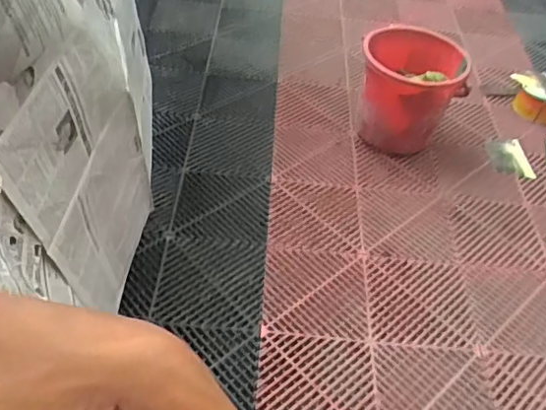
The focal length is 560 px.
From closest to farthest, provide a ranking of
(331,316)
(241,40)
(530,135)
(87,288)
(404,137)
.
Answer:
(87,288) < (331,316) < (404,137) < (530,135) < (241,40)

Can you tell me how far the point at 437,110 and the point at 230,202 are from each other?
1.755ft

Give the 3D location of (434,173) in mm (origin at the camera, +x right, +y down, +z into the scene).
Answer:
(397, -76, 1367)

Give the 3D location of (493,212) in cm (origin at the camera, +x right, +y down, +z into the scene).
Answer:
(51.3, 1.7, 129.4)

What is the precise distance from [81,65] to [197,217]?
610 millimetres

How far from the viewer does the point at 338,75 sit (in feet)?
5.461

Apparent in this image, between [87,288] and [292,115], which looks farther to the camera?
[292,115]

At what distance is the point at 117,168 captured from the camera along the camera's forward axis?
78.1cm

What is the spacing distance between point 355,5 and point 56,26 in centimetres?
162.7

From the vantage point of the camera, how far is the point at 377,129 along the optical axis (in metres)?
1.366

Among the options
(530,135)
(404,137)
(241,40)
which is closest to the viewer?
(404,137)

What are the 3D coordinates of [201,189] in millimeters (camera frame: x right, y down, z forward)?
(-161, -34, 1252)

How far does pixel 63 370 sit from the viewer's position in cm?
24.3

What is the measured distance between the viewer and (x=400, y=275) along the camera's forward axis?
111.9cm

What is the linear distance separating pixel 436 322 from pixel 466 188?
0.424 m

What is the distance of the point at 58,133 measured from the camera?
0.584 metres

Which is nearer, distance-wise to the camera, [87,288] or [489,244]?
[87,288]

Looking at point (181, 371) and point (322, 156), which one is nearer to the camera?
point (181, 371)

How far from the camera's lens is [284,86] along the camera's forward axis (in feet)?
5.204

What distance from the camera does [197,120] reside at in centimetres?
141.7

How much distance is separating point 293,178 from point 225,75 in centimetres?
45.5

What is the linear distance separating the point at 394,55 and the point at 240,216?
612 millimetres

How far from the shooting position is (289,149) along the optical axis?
1.393 m
